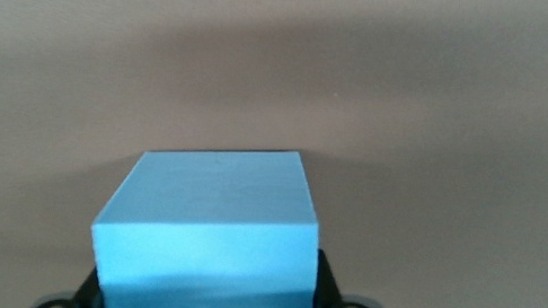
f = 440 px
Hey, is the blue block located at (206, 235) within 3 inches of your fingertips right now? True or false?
True.
